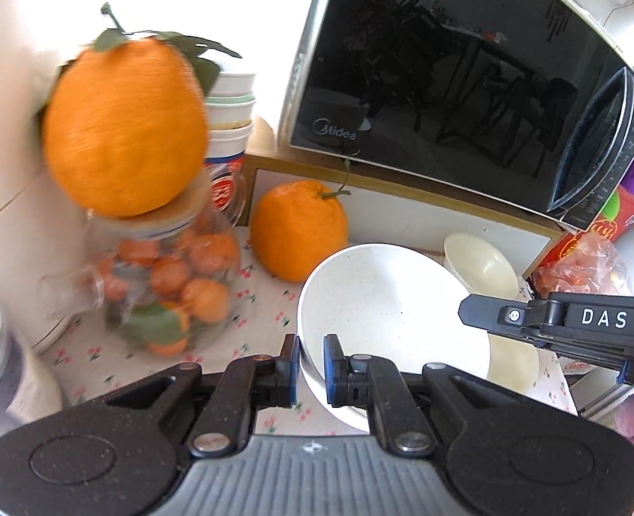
The range from the camera to point x=374, y=309 is 0.20 meters.
Point x=77, y=93 and point x=359, y=389 sit about 0.17 meters from each other.
Between point x=564, y=93 and point x=169, y=140, the one closer to the camera is point x=169, y=140.
The distance between the camera and point x=268, y=134 comes out to 0.39 meters.
